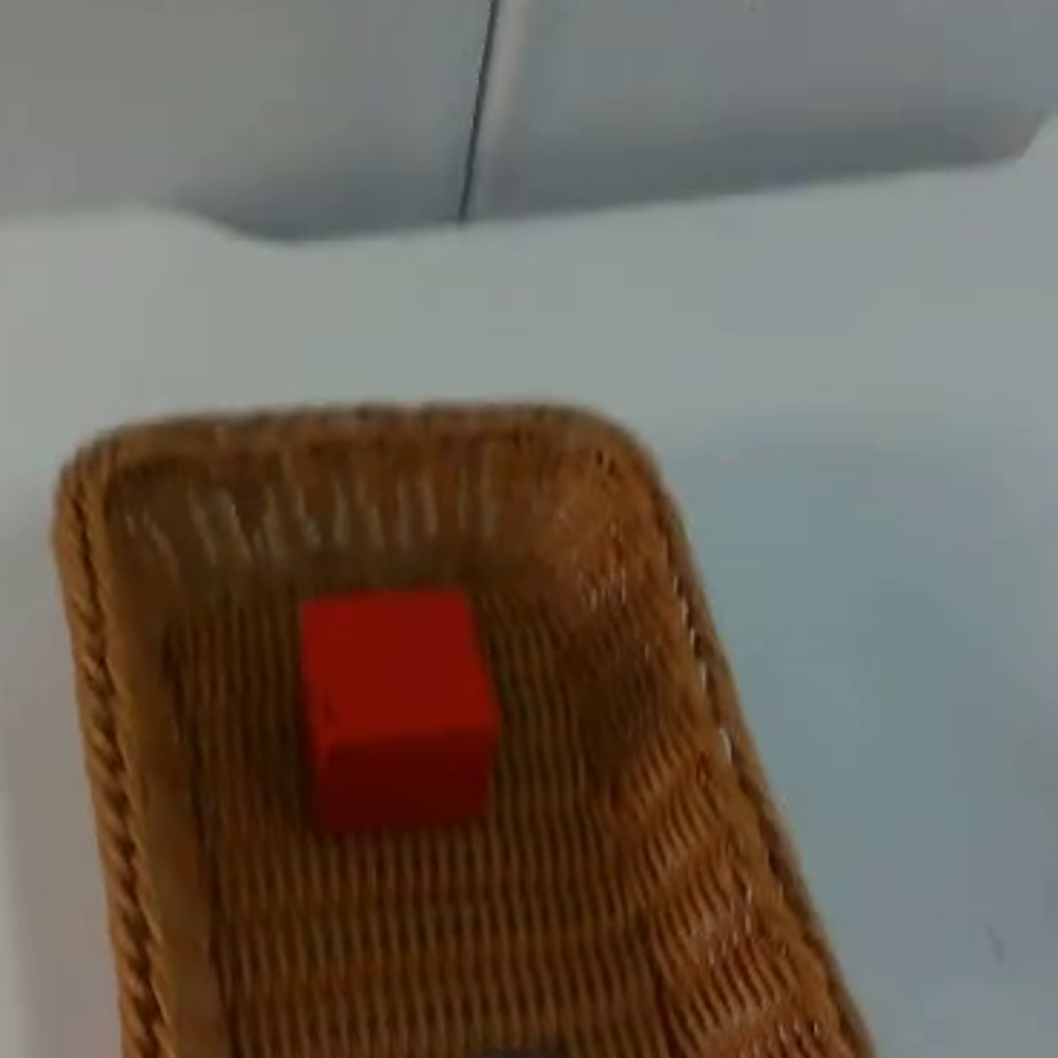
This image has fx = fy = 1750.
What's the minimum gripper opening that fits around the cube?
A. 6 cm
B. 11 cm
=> A.
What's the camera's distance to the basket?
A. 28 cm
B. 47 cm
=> B.
